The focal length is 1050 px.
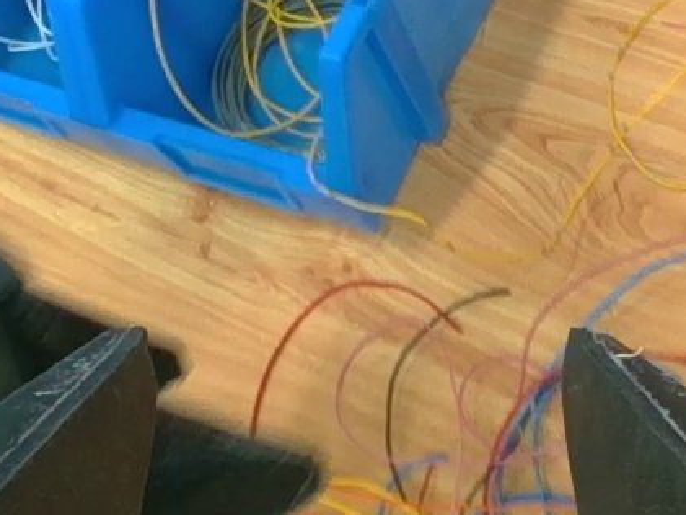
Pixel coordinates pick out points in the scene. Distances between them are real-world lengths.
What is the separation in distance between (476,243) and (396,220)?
0.137 feet

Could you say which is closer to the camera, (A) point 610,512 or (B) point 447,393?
(A) point 610,512

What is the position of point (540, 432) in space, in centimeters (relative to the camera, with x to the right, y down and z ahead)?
(8.1, 7.2, 43.3)

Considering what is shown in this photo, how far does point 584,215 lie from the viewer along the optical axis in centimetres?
46.6

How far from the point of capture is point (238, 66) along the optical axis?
557 millimetres

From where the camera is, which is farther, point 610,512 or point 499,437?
point 499,437

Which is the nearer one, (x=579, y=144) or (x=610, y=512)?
(x=610, y=512)

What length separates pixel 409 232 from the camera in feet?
1.619

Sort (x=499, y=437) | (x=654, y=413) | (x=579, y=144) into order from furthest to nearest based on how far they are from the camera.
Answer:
(x=579, y=144), (x=499, y=437), (x=654, y=413)

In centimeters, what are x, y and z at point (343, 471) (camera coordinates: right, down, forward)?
(0.0, 9.3, 45.7)

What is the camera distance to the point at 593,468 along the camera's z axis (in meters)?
0.128

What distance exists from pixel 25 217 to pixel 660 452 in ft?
1.727

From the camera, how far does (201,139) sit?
487 mm

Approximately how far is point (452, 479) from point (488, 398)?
3.7 cm

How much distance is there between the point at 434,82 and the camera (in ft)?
1.581

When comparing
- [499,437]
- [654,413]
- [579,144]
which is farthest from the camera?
[579,144]

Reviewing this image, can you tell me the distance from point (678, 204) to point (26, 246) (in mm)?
339

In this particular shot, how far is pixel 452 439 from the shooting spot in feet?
1.464

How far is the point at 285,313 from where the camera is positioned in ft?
1.638

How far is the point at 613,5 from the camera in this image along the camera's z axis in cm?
50.4

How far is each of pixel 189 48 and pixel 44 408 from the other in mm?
443

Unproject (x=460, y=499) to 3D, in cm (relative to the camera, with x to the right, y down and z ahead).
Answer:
(4.9, 10.0, 43.4)

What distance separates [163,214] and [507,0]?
20.7 cm
